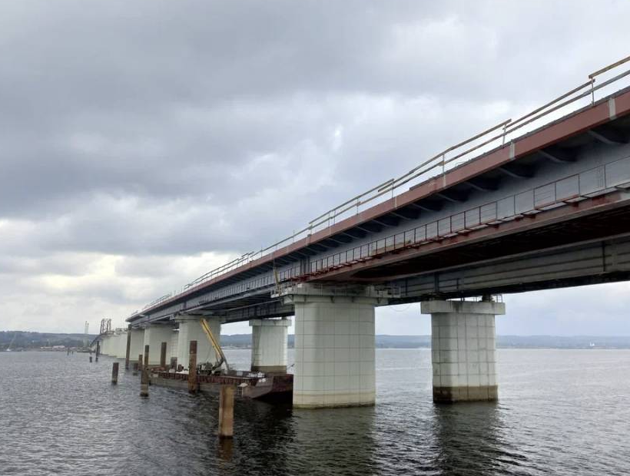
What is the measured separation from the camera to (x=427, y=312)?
46.5m

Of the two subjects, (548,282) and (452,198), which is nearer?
(452,198)

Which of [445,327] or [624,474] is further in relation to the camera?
[445,327]

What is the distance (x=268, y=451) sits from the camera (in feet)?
87.7

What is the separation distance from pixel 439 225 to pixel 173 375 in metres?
53.1

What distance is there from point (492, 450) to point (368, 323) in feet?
56.9

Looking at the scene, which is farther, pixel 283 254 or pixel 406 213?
pixel 283 254

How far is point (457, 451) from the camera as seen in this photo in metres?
26.1

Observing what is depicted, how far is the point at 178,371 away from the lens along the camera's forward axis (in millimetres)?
73308

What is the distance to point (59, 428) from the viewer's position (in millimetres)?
36188

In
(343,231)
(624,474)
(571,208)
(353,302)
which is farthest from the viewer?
(353,302)

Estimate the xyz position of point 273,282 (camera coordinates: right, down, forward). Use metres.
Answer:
(-4.14, 4.61, 51.31)

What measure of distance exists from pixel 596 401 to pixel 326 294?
3355 centimetres

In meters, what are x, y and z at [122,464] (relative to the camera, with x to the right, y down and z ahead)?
(-9.51, 11.23, 25.04)

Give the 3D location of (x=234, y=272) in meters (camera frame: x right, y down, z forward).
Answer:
(-9.27, 4.10, 58.79)

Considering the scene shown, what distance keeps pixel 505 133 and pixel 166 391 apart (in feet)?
175

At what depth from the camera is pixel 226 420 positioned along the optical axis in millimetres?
30171

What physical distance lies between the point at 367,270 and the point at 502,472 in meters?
16.0

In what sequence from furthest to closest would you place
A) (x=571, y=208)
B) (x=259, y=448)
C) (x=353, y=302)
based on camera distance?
1. (x=353, y=302)
2. (x=259, y=448)
3. (x=571, y=208)

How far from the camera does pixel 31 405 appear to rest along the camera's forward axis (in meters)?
49.4

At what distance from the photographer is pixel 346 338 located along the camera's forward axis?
135ft

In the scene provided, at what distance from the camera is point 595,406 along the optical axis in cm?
4686

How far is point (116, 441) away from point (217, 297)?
4031cm
